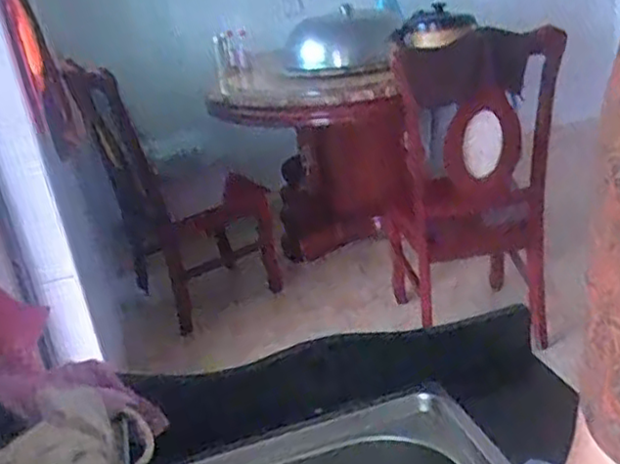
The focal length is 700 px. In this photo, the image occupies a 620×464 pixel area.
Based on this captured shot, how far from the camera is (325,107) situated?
220.3 centimetres

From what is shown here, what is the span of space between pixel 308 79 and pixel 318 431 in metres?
1.768

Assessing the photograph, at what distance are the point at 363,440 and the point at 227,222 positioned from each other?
1.975m

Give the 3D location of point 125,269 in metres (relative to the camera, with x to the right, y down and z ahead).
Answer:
(-0.702, 0.141, 2.655)

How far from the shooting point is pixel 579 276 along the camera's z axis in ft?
7.055

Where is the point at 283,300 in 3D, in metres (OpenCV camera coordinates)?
(-0.109, 0.278, 2.825)

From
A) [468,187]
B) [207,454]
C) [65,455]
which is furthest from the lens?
[468,187]

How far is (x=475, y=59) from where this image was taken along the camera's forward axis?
5.219 feet

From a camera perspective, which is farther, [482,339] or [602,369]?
[482,339]

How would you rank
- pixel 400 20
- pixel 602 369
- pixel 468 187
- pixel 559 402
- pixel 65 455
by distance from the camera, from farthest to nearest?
pixel 400 20
pixel 468 187
pixel 559 402
pixel 65 455
pixel 602 369

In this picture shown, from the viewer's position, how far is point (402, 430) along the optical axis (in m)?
0.725

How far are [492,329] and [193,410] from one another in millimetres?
350

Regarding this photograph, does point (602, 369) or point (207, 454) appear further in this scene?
point (207, 454)

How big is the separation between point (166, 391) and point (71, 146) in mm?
1444

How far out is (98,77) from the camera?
1.954 m

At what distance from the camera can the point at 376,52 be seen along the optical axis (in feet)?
7.785

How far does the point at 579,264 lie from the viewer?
88.22 inches

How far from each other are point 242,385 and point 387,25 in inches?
74.45

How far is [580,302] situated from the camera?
6.912ft

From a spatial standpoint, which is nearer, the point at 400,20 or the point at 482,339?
the point at 482,339

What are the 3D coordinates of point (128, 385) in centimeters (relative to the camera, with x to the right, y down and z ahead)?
(-17.9, 15.2, 69.1)

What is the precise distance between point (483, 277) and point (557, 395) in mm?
1432

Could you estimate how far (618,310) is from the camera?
307 mm
